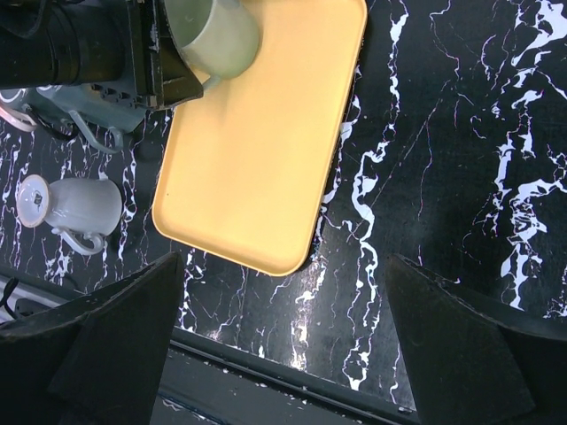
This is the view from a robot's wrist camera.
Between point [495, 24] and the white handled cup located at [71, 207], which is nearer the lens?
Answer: That's point [495, 24].
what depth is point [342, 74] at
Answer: The depth is 35.6 cm.
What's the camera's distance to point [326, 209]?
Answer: It's roughly 35.7 cm from the lens.
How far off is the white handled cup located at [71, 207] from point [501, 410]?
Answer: Just about 48.4 cm.
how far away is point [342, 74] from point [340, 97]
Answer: They're about 2.4 cm apart.
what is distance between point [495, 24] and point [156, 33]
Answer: approx 29.3 cm
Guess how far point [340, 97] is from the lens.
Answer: About 35.5 cm.
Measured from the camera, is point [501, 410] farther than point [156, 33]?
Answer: no
